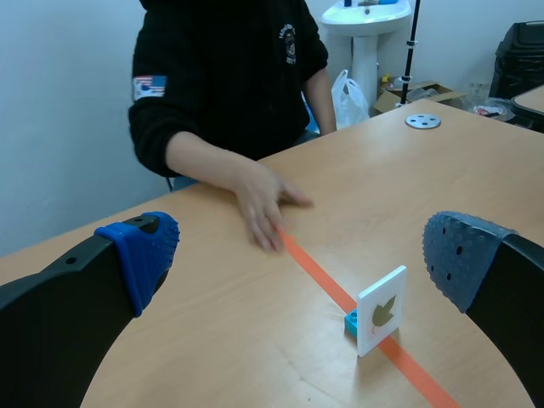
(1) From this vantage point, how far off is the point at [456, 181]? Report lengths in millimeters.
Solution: Roughly 578 mm.
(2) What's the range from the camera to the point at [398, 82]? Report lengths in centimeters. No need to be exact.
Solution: Roughly 232 cm from the viewpoint.
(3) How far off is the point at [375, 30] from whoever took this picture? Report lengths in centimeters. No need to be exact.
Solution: It's 202 cm away.
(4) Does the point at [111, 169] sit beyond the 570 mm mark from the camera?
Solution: Yes.
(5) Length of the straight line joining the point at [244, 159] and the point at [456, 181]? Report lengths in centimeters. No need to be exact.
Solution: The distance is about 37 cm.
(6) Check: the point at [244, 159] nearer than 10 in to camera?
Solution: No.
